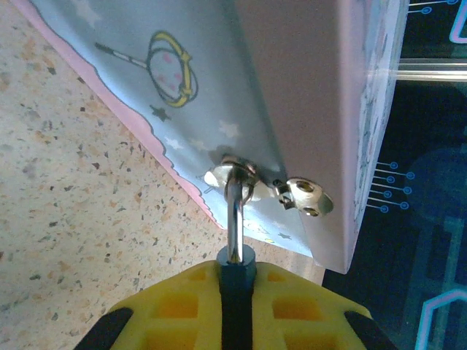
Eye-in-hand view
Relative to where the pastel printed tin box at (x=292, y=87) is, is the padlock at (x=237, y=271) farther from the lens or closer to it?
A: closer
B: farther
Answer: B
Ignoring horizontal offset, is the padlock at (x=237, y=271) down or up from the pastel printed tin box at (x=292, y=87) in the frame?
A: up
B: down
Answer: B
